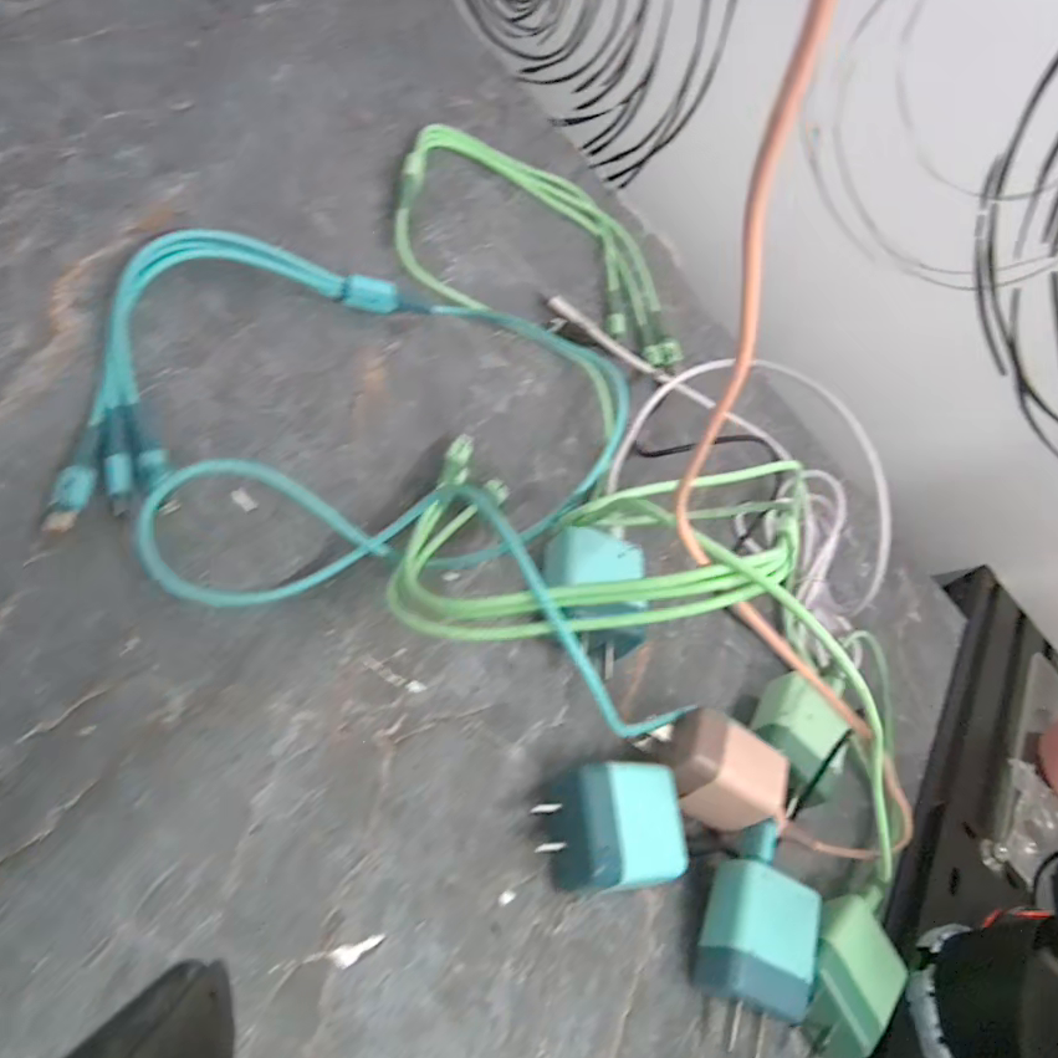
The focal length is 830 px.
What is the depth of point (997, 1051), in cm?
34.5
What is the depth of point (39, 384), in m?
0.281
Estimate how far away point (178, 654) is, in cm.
26.8
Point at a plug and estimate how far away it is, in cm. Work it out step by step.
Pixel: (616, 828)
Opposite edges: (547, 832), (681, 818)
Span in the image = √((681 - 547)² + (832 - 818)²) = 135 px
Real span ≈ 5.1 cm
Distance = focal length × real span / span in the image = 830 × 5.1 / 135 = 31.4 cm
